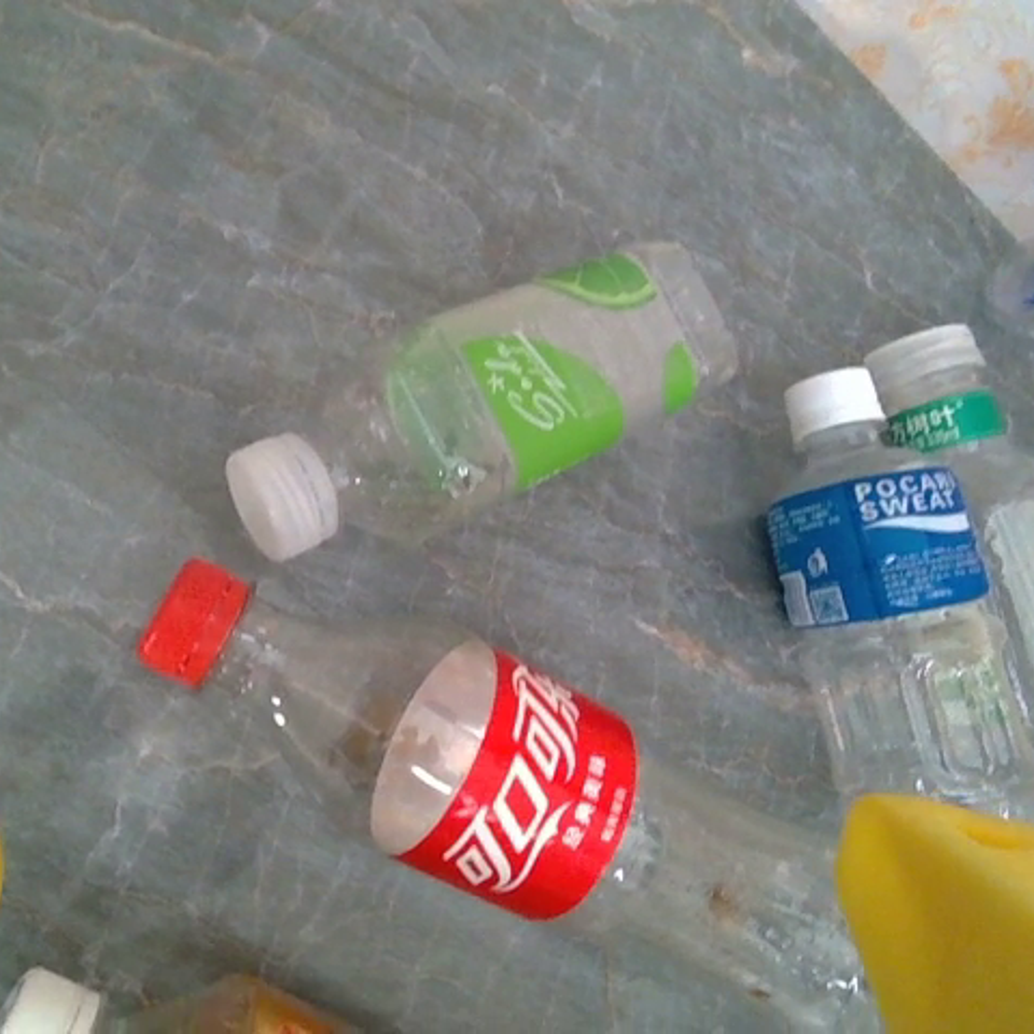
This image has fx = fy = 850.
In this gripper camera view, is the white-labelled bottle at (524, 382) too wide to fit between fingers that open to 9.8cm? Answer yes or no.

No.

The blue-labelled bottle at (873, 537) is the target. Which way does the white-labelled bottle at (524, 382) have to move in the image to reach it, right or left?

Right.

